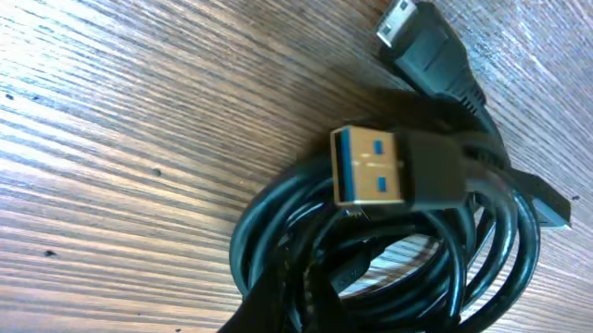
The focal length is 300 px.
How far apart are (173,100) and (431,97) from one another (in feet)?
0.226

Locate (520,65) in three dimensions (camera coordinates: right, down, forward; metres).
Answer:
(0.069, -0.032, 0.092)

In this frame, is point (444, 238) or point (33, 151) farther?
point (444, 238)

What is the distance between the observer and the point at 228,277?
0.144 metres

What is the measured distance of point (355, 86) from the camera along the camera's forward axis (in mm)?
87

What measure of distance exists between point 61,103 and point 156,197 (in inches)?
1.56

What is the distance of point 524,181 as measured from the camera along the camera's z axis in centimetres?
9.0

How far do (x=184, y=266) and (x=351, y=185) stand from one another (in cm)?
9.7

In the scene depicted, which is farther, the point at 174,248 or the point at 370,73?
the point at 174,248

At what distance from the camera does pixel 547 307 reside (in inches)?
10.29

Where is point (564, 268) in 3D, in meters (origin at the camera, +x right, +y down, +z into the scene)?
(0.187, 0.071, 0.208)

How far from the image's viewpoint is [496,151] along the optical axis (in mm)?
84

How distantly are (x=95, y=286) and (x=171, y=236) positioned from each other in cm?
4.9

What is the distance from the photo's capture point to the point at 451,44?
6.9cm

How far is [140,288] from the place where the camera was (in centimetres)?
13.8

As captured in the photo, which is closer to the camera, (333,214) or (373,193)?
(373,193)

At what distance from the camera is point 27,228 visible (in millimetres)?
102
